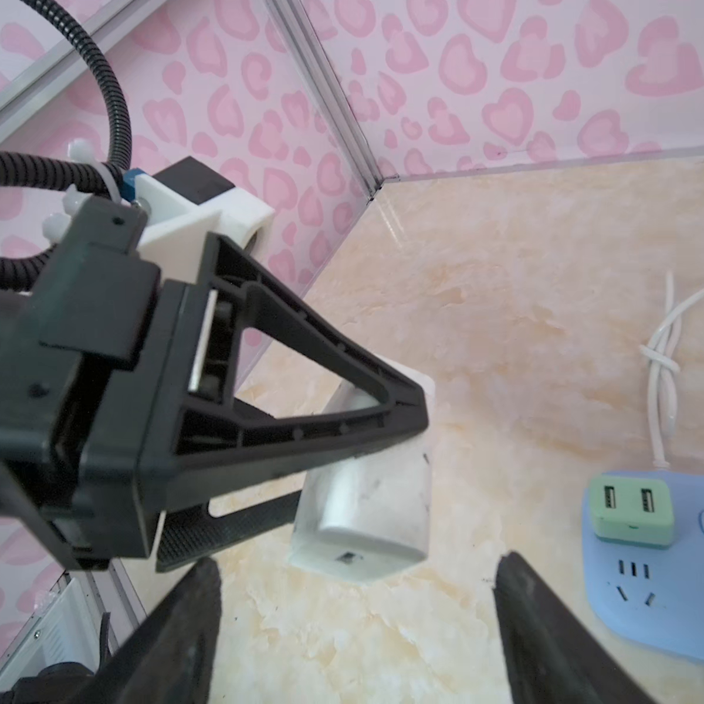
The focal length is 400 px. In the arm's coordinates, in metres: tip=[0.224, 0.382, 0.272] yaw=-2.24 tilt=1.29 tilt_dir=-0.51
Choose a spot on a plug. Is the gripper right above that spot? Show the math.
Plug: pixel (366, 506)
Where the gripper would land: (544, 695)
Offset right in the image: about -0.003 m
Offset up in the image: about 0.025 m
Image right, in the arm's axes = (cos(yaw), sin(yaw)) = (cos(-2.24), sin(-2.24)) = (-0.620, -0.784)
Image up, in the arm's axes = (-sin(yaw), cos(yaw)) = (0.784, -0.620)
Move = offset right * image right + offset up * image up = -0.003 * (-0.620, -0.784) + 0.025 * (0.784, -0.620) = (0.021, -0.013) m
Target = tip + move = (0.224, 0.382) + (0.021, -0.013) = (0.245, 0.369) m
Length of the move = sqrt(0.021^2 + (-0.013)^2) = 0.025 m
Lined up (within 0.02 m)? 0.025 >= 0.02, so no
